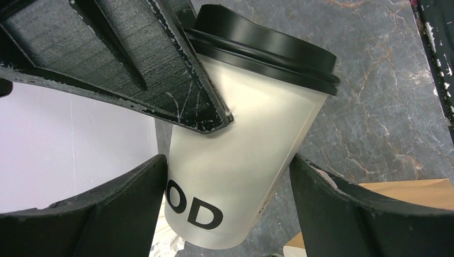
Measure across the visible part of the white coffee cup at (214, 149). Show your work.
True size ≈ 6.1 cm
Opposite edges: (172, 134), (281, 175)
Apparent size = sqrt((281 - 172)^2 + (175 - 134)^2) = 116 px
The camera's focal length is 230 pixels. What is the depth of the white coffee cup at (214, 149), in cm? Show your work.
Depth = focal length * true size / apparent size = 230 * 6.1 / 116 = 12.1 cm
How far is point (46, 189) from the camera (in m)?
0.558
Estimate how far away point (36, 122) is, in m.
0.570
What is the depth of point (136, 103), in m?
0.092
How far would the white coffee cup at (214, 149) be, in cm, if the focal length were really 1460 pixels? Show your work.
Depth = focal length * true size / apparent size = 1460 * 6.1 / 116 = 76.8 cm
